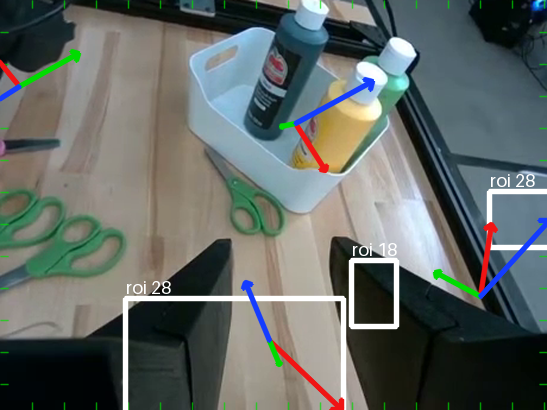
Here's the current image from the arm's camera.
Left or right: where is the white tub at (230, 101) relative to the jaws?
left
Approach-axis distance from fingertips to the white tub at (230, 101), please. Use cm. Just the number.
39.7
